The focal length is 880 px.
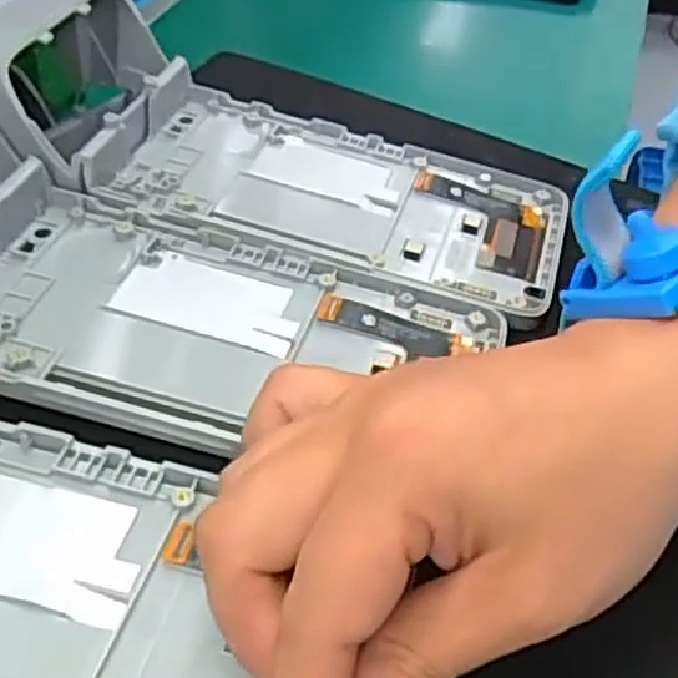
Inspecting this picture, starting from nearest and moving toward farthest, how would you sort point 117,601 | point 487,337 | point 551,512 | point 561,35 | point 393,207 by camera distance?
point 551,512 → point 117,601 → point 487,337 → point 393,207 → point 561,35

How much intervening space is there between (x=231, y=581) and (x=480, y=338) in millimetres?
132

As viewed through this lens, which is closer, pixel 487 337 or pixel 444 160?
pixel 487 337

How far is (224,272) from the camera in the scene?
0.29 metres

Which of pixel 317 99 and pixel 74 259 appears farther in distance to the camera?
pixel 317 99

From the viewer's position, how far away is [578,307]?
204 mm

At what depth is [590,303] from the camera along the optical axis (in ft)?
0.66

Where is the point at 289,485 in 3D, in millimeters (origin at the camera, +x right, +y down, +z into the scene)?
(-9, 28, 176)

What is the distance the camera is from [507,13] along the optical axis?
612 mm

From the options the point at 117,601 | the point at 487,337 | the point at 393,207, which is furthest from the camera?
the point at 393,207

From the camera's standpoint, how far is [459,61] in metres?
0.65

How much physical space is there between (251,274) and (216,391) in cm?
5.2

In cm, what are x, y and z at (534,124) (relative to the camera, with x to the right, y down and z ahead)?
(15.9, -17.5, 69.3)

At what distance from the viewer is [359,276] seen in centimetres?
29.3

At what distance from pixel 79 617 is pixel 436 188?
199 millimetres

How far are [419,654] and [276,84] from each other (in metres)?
0.30

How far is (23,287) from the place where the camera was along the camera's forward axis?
0.911ft

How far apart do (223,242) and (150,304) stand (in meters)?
0.04

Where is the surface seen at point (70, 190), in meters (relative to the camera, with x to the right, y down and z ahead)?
(-0.090, -0.051, 0.308)

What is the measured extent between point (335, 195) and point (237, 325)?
0.08 m

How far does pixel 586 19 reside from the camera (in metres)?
0.61

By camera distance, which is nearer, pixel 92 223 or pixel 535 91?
pixel 92 223

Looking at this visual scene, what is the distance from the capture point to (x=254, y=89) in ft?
1.35
